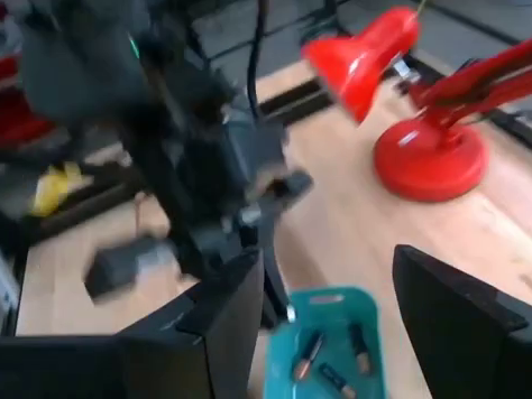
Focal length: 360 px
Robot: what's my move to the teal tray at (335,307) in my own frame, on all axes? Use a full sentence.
My fingers reach the teal tray once I move 2.7 cm to the right, 17.8 cm down and 21.3 cm forward.

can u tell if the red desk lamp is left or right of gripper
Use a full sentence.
With the gripper as reference, the red desk lamp sits to the right.

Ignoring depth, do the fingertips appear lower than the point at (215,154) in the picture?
Yes.

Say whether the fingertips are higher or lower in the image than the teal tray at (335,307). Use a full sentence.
In the image, the fingertips appear higher than the teal tray at (335,307).

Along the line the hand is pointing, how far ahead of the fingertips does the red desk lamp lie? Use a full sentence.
The gripper's remaining advance to be level with the red desk lamp is 37.9 cm.

